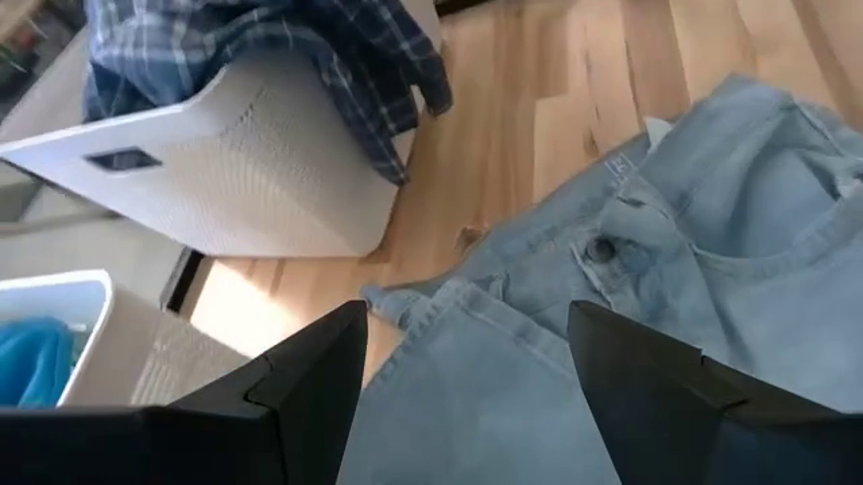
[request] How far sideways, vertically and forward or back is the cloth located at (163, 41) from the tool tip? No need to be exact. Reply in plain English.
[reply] 17 centimetres left, 8 centimetres up and 18 centimetres forward.
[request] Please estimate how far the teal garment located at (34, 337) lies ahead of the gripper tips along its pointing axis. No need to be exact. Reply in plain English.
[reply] 12 centimetres or so.
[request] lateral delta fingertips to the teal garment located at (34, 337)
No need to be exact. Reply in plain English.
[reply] Looks like 25 centimetres left.
